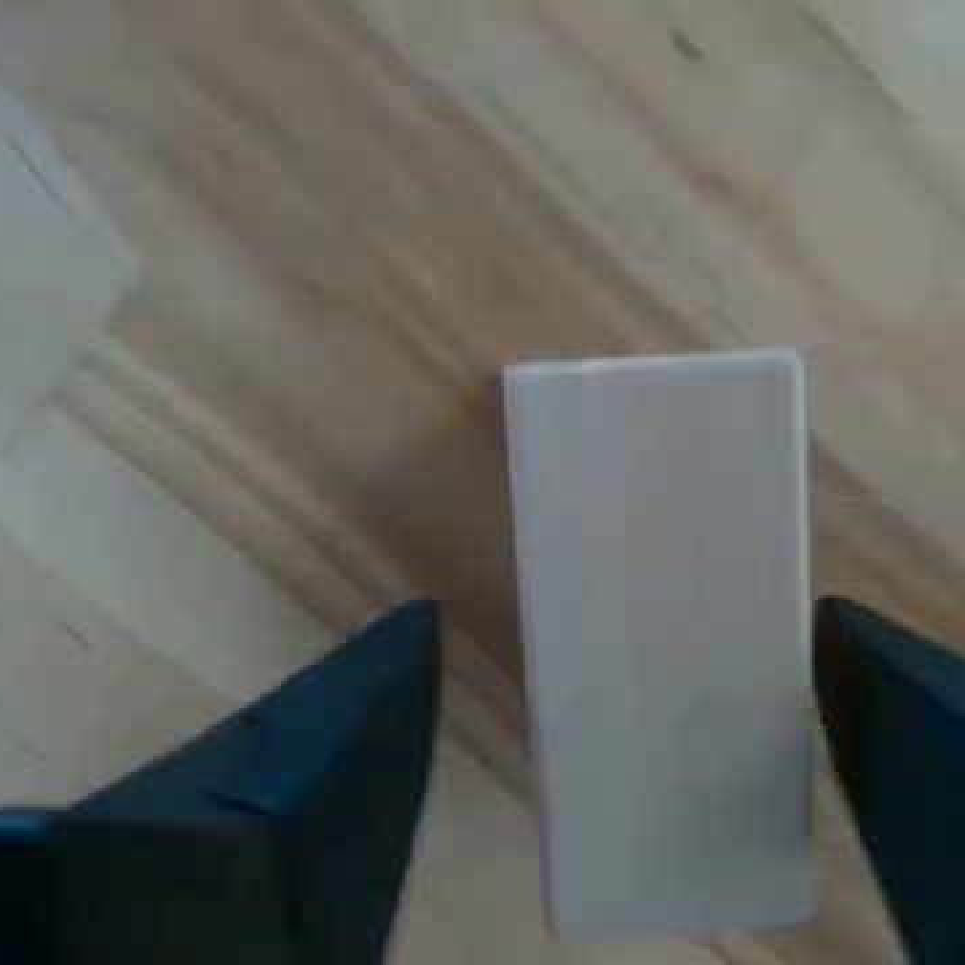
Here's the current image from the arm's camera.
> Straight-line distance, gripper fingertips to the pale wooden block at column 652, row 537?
about 2.5 cm
